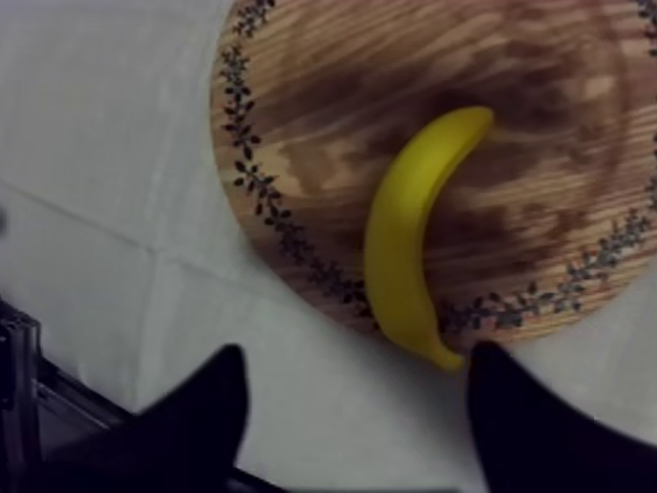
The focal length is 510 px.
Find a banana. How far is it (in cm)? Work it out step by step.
Location: (443, 143)
Endpoints: (408, 349), (436, 119)
Apparent size = √((436 - 408)² + (349 - 119)²) = 232 px
Real size ≈ 12.6 cm
Distance = focal length × real size / apparent size = 510 × 12.6 / 232 = 27.7 cm
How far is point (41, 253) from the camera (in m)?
0.364
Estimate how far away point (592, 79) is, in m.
0.267
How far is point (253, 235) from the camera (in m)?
0.312
